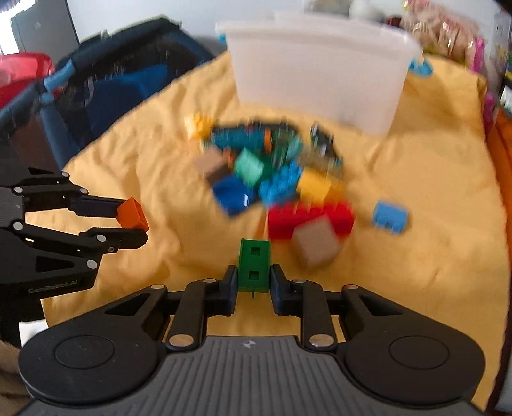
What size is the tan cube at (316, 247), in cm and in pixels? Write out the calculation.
Physical size ~ 3.3 cm
Endpoints: (306, 223), (324, 265)
Size in pixels = sqrt((324 - 306)**2 + (265 - 223)**2) = 46 px
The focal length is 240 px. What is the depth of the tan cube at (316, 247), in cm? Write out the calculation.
Depth = focal length * physical size / size in pixels = 240 * 3.3 / 46 = 17.2 cm
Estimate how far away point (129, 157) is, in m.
0.265
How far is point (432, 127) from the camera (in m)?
0.262
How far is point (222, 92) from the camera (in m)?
0.332
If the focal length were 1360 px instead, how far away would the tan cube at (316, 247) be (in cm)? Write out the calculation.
Depth = focal length * physical size / size in pixels = 1360 * 3.3 / 46 = 97.6 cm
